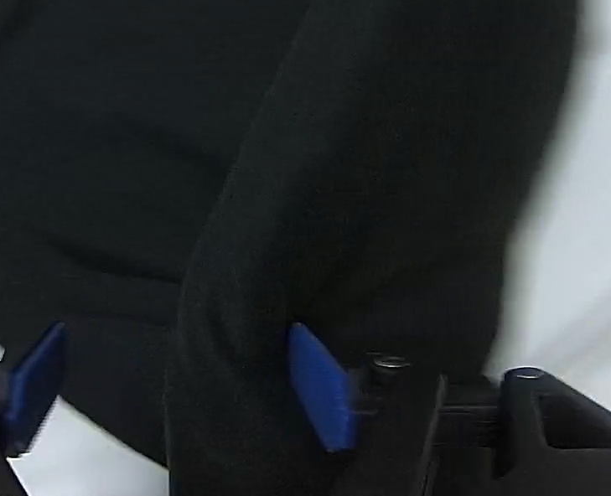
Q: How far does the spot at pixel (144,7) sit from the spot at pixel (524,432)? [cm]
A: 32.5 centimeters
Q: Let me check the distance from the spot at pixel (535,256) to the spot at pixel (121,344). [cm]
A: 19.0 centimeters
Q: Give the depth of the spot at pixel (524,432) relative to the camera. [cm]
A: 8.4 centimeters
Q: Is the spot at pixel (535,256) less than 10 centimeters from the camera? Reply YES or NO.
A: NO
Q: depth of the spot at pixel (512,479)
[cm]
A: 7.2 centimeters
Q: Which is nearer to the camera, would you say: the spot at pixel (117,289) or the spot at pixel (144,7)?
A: the spot at pixel (117,289)
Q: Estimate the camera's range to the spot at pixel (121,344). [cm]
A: 27.2 centimeters
